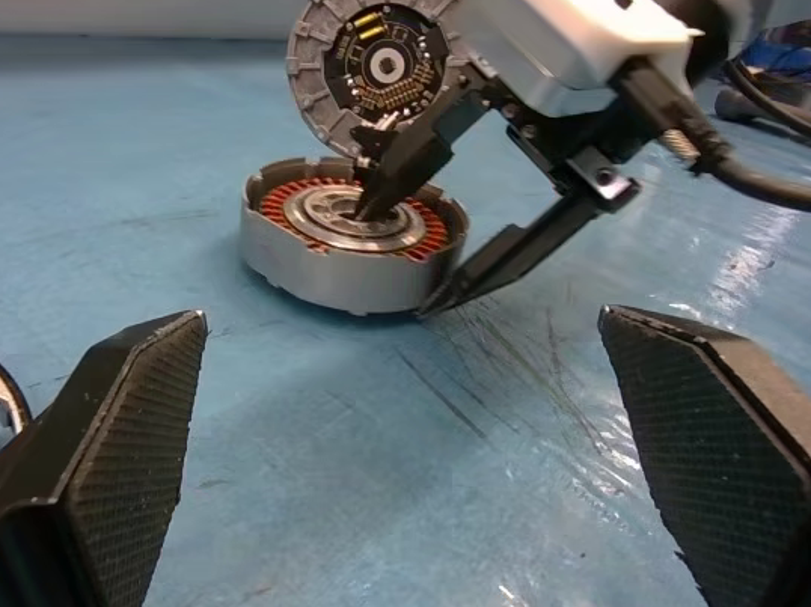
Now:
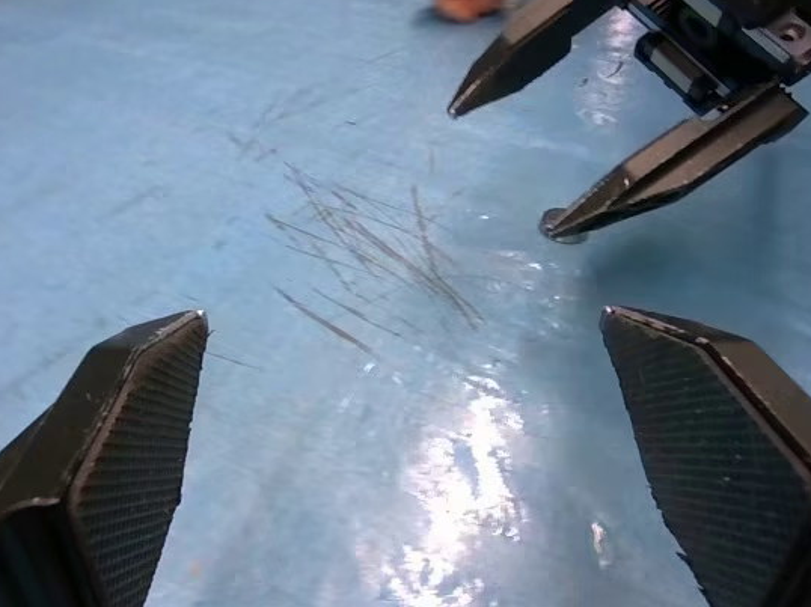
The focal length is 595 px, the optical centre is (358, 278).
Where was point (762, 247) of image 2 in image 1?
out of view
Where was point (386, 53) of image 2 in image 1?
[534, 196]
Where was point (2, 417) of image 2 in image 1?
hidden
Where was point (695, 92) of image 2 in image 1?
moved
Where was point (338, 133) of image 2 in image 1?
hidden
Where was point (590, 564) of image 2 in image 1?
out of view
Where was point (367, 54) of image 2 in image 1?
[516, 192]
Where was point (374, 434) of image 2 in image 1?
[477, 518]
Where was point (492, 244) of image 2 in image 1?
hidden
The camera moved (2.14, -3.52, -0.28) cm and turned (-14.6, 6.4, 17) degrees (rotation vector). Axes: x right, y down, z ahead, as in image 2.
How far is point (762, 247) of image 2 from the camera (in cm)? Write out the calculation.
Same point in image 1: out of view, so can't triangulate
Estimated depth ≈ 24.4 cm
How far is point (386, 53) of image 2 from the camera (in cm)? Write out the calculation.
Same point in image 1: (534, 196)
Lens distortion: small
With the camera's turn undone = (534, 196) rotated by (14.6, -6.4, -17) degrees = (419, -4)
Disparity in y = -4 - 53 = -57 px
Pixels from centre = -4 - 278 = -282 px
Depth = (focal length × move down - pixels from centre × move ahead) / disparity = (595 × (-3.52) - (-282) × (-0.28)) / (-57) = (-2094.4 - 78.96) / (-57) = -2173.36 / (-57) = 38.1 cm
